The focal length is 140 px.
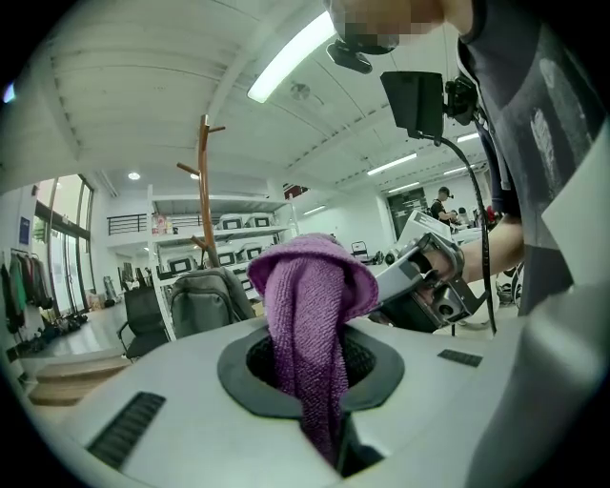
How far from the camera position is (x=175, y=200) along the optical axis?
4.017ft

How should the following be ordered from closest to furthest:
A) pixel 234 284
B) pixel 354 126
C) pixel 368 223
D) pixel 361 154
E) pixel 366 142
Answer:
pixel 234 284 → pixel 354 126 → pixel 366 142 → pixel 361 154 → pixel 368 223

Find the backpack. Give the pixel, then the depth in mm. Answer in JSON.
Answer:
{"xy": [202, 299], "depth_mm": 323}

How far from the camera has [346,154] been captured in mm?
2920

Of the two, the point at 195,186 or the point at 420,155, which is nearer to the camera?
the point at 195,186

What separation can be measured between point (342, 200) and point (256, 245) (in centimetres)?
435.1

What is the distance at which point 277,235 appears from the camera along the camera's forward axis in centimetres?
288.2

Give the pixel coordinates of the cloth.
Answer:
(308,314)

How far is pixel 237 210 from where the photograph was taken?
7.044 feet

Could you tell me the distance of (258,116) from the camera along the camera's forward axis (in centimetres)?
155.1

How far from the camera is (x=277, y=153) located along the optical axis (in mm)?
2536

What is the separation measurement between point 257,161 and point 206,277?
113.97 inches

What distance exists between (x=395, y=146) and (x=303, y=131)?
2.21m

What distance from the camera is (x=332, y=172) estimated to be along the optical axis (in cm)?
374.9

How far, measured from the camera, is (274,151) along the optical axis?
2421 mm

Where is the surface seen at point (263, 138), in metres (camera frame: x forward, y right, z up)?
(2.027, -0.694, 1.714)

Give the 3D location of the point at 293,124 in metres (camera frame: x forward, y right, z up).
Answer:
(1.840, -0.192, 1.811)

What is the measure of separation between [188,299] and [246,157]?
9.372 feet

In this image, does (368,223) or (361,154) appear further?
(368,223)
